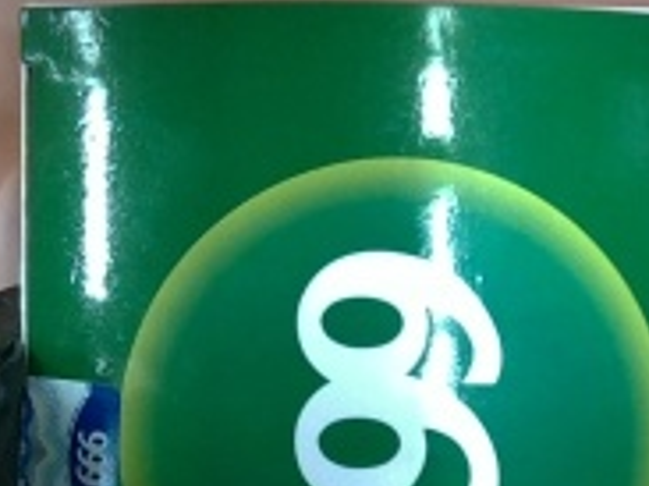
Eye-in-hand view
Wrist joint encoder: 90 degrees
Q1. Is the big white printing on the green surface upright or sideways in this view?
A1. Sideways

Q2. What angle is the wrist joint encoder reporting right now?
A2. 90 degrees

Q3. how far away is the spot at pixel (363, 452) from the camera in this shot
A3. Approximately 7.5 cm.

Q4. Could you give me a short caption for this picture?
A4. A close-up of shiny green packaging with bright reflections and a glowing yellow-green ring.

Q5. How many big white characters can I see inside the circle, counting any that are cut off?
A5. Two

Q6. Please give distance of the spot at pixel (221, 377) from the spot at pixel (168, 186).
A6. Approximately 2.0 cm.

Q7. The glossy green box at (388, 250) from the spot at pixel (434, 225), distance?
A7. Approximately 0.5 cm.

